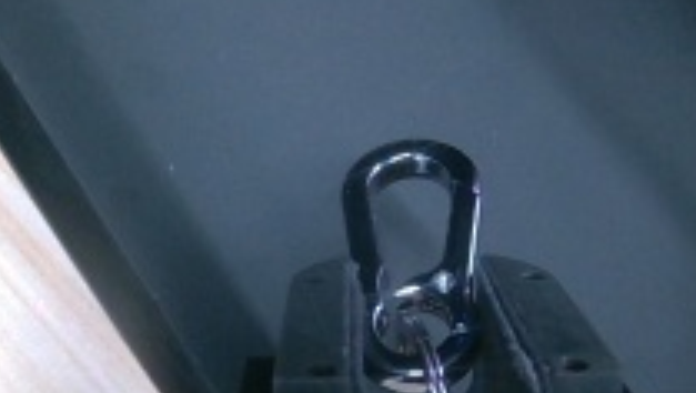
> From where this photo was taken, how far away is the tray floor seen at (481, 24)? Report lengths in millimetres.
165 millimeters
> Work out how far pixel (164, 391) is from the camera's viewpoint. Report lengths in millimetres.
152 millimeters
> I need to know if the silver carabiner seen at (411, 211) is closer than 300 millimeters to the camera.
yes
